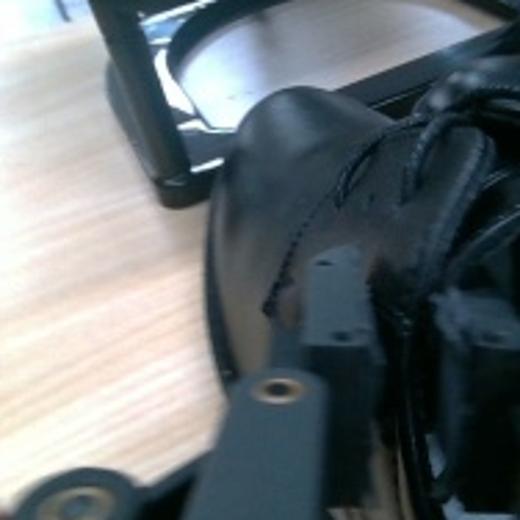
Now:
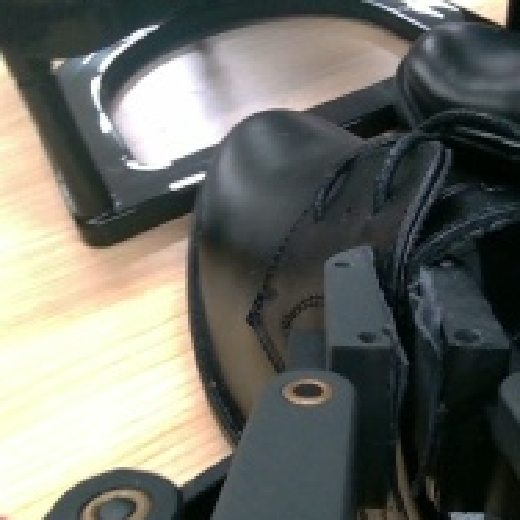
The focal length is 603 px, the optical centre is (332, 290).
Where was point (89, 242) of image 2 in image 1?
[167, 203]
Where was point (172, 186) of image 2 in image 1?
hidden
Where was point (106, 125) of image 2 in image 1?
[176, 91]
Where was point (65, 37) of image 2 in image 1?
out of view
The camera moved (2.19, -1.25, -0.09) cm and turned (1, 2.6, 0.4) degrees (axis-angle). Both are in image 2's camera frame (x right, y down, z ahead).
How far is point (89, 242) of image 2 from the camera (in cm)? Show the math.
Match in image 1: (167, 203)
Lens distortion: small
Corrected for the turn = (167, 203) rotated by (-1, -2.6, -0.4) degrees = (137, 214)
Parallax in x = 137 − 89 = 48 px
Pixels from centre = 137 − 332 = -195 px
Depth = (focal length × move right − pixels from centre × move ahead) / parallax = (603 × 2.19 − (-195) × (-0.09)) / 48 = (1320.57 − 17.55) / 48 = 1303.02 / 48 = 27.1 cm
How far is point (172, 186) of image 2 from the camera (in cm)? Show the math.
Match in image 1: hidden, so can't triangulate
Depth ≈ 27.7 cm
